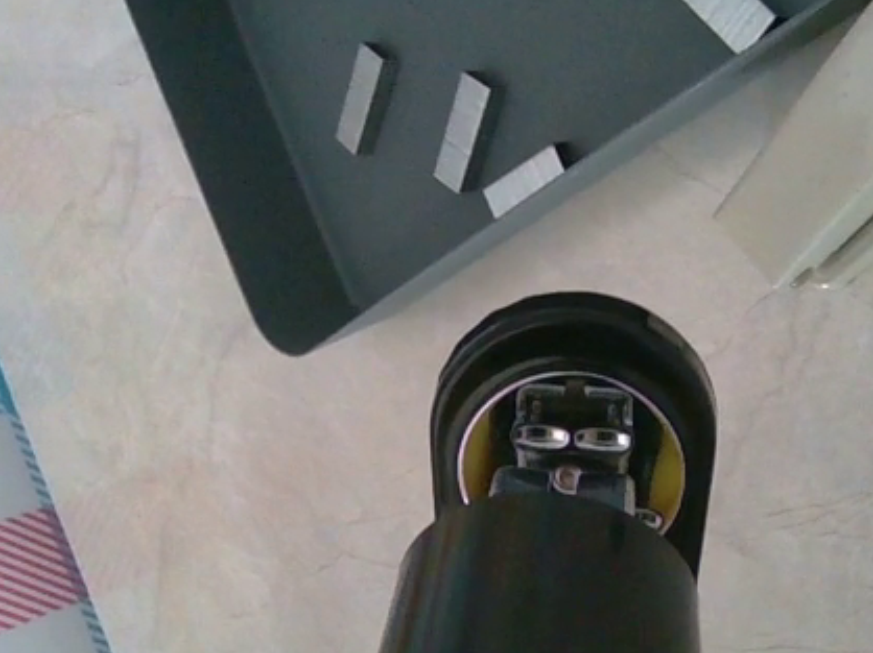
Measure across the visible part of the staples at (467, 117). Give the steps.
Actual span ≈ 3.5 cm
Edges: (448, 186), (478, 79)
Span in the image = √((478 − 448)² + (186 − 79)²) = 111 px
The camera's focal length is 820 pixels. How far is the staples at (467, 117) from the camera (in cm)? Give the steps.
Distance from the camera = focal length × actual span / span in the image = 820 × 3.5 / 111 = 25.9 cm
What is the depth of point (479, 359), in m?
0.10
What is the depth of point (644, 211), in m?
0.24
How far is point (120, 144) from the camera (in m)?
0.42
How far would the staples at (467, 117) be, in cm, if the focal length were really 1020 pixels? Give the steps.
Distance from the camera = focal length × actual span / span in the image = 1020 × 3.5 / 111 = 32.2 cm
